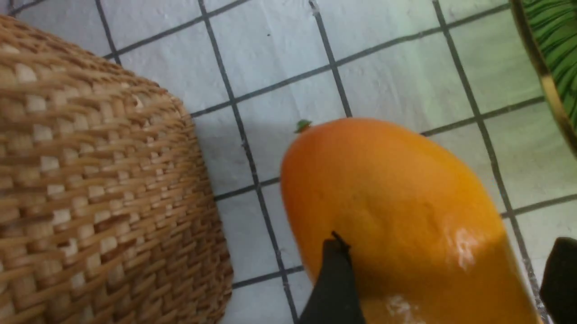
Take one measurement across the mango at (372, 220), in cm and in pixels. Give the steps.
Physical size ≈ 6.2 cm
Opposite edges: (289, 220), (501, 220)
Size in pixels = 501 - 289 = 212 px
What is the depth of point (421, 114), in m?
0.18
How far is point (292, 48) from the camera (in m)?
0.19
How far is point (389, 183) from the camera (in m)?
0.11
